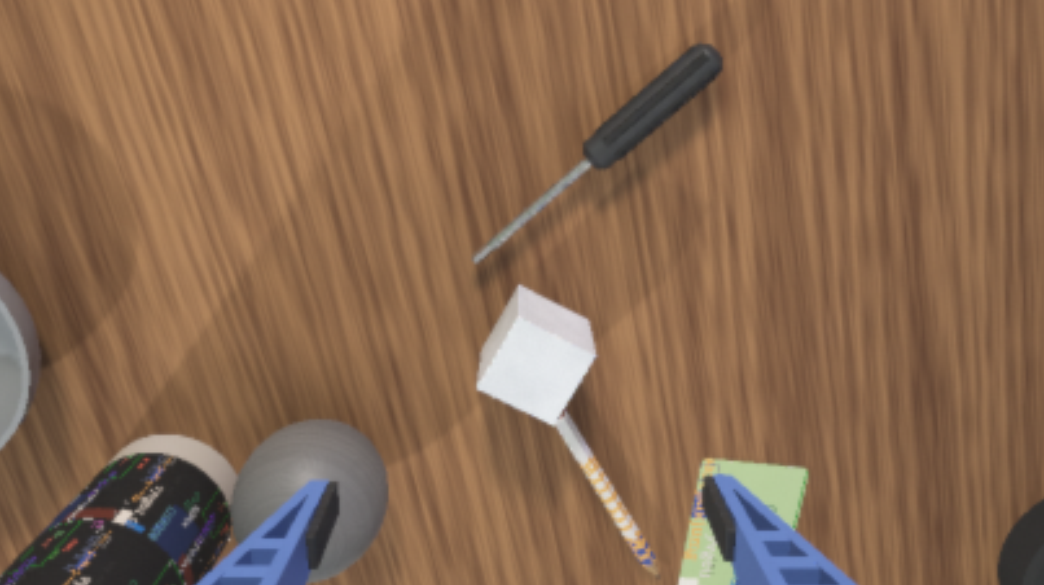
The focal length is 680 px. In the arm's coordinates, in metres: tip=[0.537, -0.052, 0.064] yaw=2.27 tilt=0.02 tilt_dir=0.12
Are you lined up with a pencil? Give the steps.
Pencil: pixel (607, 493)
Spot straight below the gripper: (522, 278)
Offset right in the image ~ 0.041 m
Offset up in the image ~ -0.109 m
Image right, in the arm's axes = (cos(yaw), sin(yaw)) = (cos(2.27), sin(2.27)) = (-0.644, 0.765)
Image up, in the arm's axes = (-sin(yaw), cos(yaw)) = (-0.765, -0.644)
Move = offset right * image right + offset up * image up = 0.041 * (-0.644, 0.765) + (-0.109) * (-0.765, -0.644) = (0.057, 0.102) m
New position = tip + move = (0.537, -0.052) + (0.057, 0.102) = (0.594, 0.050) m
Length of the move = sqrt(0.057**2 + 0.102**2) = 0.117 m
Lined up (within 0.02 m)? 0.117 >= 0.02, so no
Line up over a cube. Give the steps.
Cube: pixel (537, 355)
Spot straight below the gripper: (522, 278)
Offset right in the image ~ 0.007 m
Offset up in the image ~ -0.020 m
Image right, in the arm's axes = (cos(yaw), sin(yaw)) = (cos(2.27), sin(2.27)) = (-0.644, 0.765)
Image up, in the arm's axes = (-sin(yaw), cos(yaw)) = (-0.765, -0.644)
Move = offset right * image right + offset up * image up = 0.007 * (-0.644, 0.765) + (-0.020) * (-0.765, -0.644) = (0.011, 0.018) m
New position = tip + move = (0.537, -0.052) + (0.011, 0.018) = (0.548, -0.034) m
Length of the move = sqrt(0.011**2 + 0.018**2) = 0.021 m
Lined up already (within 0.02 m)? 0.021 >= 0.02, so no
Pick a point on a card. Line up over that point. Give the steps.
Card: pixel (700, 552)
Spot straight below the gripper: (522, 278)
Offset right in the image ~ 0.090 m
Offset up in the image ~ -0.149 m
Image right, in the arm's axes = (cos(yaw), sin(yaw)) = (cos(2.27), sin(2.27)) = (-0.644, 0.765)
Image up, in the arm's axes = (-sin(yaw), cos(yaw)) = (-0.765, -0.644)
Move = offset right * image right + offset up * image up = 0.090 * (-0.644, 0.765) + (-0.149) * (-0.765, -0.644) = (0.056, 0.165) m
New position = tip + move = (0.537, -0.052) + (0.056, 0.165) = (0.593, 0.113) m
Length of the move = sqrt(0.056**2 + 0.165**2) = 0.174 m
Lined up already (within 0.02 m)? 0.174 >= 0.02, so no
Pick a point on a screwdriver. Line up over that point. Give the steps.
Screwdriver: pixel (628, 128)
Spot straight below the gripper: (522, 278)
Offset right in the image ~ 0.045 m
Offset up in the image ~ 0.072 m
Image right, in the arm's axes = (cos(yaw), sin(yaw)) = (cos(2.27), sin(2.27)) = (-0.644, 0.765)
Image up, in the arm's axes = (-sin(yaw), cos(yaw)) = (-0.765, -0.644)
Move = offset right * image right + offset up * image up = 0.045 * (-0.644, 0.765) + 0.072 * (-0.765, -0.644) = (-0.084, -0.012) m
New position = tip + move = (0.537, -0.052) + (-0.084, -0.012) = (0.453, -0.064) m
Length of the move = sqrt((-0.084)**2 + (-0.012)**2) = 0.085 m
Lined up already (within 0.02 m)? 0.085 >= 0.02, so no
